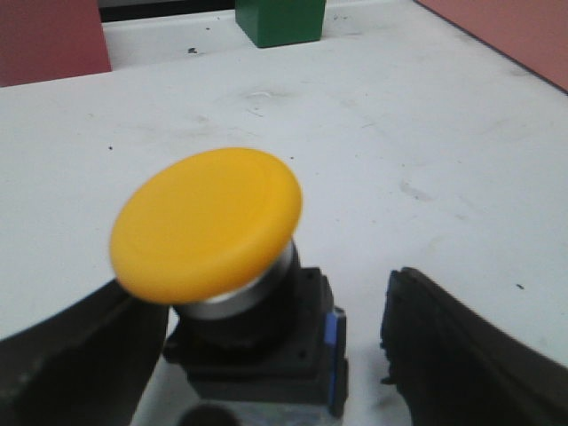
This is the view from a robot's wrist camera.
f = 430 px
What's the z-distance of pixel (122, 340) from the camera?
~91 millimeters

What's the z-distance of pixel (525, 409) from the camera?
~64 millimeters

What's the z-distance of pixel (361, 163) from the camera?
~218 millimeters

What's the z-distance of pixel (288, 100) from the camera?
~255 millimeters

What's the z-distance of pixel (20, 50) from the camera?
~233 millimeters

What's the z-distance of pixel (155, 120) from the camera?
~230 millimeters

